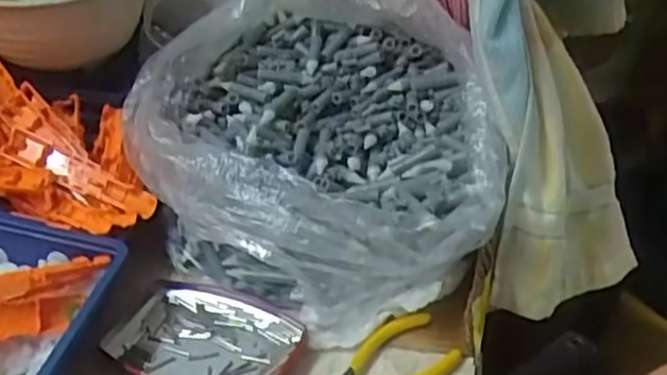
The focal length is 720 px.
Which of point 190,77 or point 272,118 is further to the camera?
point 190,77

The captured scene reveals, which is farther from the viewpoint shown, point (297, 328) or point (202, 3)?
point (202, 3)

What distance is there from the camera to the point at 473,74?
1.640 ft

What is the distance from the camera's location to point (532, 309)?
1.644ft

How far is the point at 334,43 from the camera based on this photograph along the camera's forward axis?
629mm

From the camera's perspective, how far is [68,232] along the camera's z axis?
1.603 feet

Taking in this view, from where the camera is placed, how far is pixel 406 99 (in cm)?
56.6

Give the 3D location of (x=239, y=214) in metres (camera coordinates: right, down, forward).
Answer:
(-0.061, 0.017, 0.465)

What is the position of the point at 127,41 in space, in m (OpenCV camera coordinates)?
(-0.181, -0.128, 0.637)

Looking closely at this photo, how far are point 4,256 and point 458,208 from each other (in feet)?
1.015

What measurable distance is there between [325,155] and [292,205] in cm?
8.7

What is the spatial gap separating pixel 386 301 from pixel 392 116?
16.7 cm

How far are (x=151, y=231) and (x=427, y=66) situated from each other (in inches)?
9.96

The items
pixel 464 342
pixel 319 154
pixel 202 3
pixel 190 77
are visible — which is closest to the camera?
pixel 464 342

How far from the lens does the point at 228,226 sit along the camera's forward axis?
0.473 meters

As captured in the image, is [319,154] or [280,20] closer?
[319,154]

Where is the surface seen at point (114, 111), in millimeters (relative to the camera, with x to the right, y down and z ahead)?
(-175, -61, 578)

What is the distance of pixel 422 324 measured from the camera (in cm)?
47.0

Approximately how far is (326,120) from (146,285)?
0.187 metres

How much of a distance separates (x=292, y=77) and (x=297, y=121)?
0.150 ft

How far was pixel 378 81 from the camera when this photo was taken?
58.5cm

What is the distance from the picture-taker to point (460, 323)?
46.8cm

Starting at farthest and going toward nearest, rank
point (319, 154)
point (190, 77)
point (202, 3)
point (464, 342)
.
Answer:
1. point (202, 3)
2. point (190, 77)
3. point (319, 154)
4. point (464, 342)
